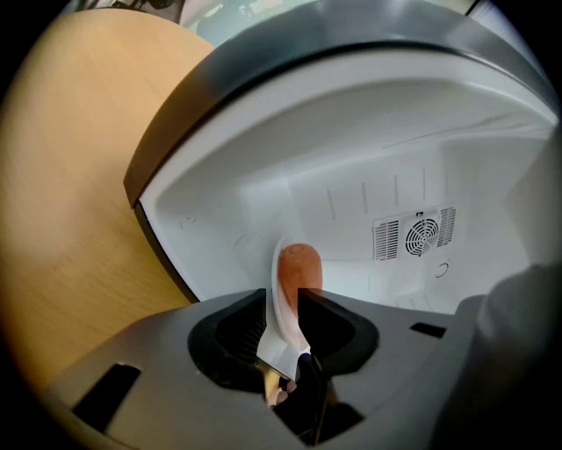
**Question:** Next: depth of point <332, 273> minus depth of point <363, 194>.
**Answer:** 0.083 m

**Question:** Next: depth of point <313, 218> minus depth of point <370, 137>.
**Answer:** 0.088 m

**Question:** How much distance separates the camera from point <395, 229>?
**Answer:** 0.207 m

**Question:** what is distance of point <293, 216> to the camera
**Answer:** 0.232 m

**Question:** Estimate the camera's range to point <385, 245>.
**Answer:** 0.226 m

